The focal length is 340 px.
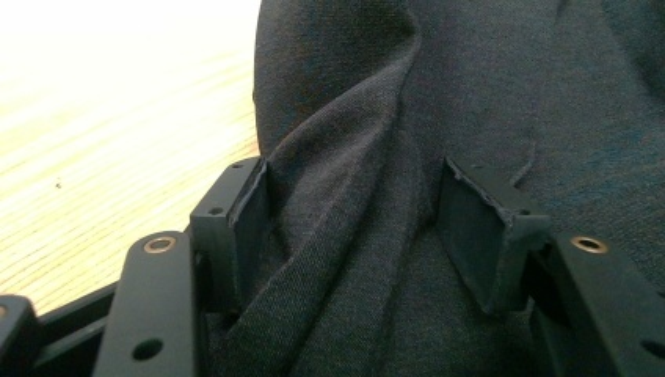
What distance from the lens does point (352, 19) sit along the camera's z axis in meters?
0.099

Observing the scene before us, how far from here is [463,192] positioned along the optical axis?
0.091 meters

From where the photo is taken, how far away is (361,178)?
3.58 inches

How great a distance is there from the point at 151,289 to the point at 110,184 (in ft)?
0.320

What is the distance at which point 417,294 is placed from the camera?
94 mm

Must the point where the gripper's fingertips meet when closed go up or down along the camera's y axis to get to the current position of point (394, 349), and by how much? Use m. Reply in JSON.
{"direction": "down", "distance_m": 0.039}

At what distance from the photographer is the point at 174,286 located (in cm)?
6.1

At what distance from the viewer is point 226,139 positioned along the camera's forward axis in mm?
139

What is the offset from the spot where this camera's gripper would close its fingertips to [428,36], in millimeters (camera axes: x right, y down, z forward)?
(24, -55, 8)

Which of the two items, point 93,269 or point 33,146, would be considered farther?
point 33,146

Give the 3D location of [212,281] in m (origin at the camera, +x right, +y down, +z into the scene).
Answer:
(-0.028, 0.021, 0.078)

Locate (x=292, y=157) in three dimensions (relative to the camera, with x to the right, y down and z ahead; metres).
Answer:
(-0.012, -0.009, 0.103)

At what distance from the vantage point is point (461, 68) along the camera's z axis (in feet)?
0.408

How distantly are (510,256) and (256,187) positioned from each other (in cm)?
6.4

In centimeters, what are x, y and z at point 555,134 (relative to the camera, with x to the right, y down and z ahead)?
(7.9, -1.9, 12.0)

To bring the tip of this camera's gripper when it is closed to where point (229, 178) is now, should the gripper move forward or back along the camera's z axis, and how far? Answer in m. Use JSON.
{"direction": "back", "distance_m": 0.020}

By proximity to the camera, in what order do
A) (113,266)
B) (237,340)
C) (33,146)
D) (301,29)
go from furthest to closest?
(33,146) > (113,266) > (301,29) > (237,340)

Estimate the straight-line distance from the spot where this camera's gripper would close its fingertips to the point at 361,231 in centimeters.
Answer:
2.1

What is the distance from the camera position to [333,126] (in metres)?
0.099

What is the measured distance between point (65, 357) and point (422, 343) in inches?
3.02

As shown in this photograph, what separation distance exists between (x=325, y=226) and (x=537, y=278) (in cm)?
4.9

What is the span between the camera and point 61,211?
134 mm

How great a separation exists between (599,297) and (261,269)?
75mm

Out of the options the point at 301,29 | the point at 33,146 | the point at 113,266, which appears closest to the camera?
the point at 301,29

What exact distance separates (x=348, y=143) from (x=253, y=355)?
59 mm

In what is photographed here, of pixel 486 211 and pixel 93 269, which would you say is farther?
pixel 93 269

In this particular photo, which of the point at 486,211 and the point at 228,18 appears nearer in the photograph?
the point at 486,211
